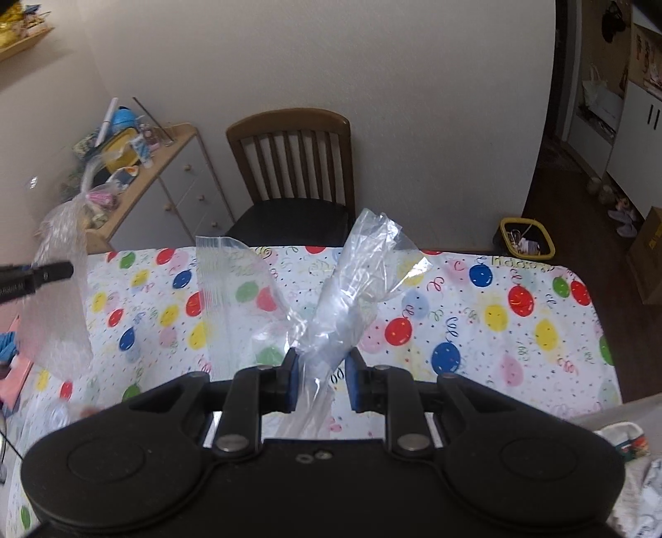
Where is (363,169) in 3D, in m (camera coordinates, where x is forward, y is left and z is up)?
(1.096, -0.142, 0.426)

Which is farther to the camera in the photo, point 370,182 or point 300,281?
point 370,182

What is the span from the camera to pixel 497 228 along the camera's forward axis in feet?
4.010

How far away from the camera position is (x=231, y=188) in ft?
4.007

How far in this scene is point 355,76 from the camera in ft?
2.679

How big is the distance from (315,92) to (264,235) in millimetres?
526

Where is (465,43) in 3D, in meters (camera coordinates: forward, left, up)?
(0.662, -0.433, 0.737)

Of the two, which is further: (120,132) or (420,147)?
(420,147)

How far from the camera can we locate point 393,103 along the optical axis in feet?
2.876

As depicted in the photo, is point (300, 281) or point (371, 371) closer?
point (371, 371)

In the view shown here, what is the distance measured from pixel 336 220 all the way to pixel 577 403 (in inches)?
36.13

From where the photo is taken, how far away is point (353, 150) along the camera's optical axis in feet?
3.404

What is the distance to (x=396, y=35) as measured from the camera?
68.8 centimetres

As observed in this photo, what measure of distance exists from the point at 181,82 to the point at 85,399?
3.360 feet

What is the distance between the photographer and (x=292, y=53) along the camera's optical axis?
0.768 m

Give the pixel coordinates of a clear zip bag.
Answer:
(364, 264)

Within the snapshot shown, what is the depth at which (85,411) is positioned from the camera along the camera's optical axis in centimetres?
36.8

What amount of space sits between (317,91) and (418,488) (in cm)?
106.0
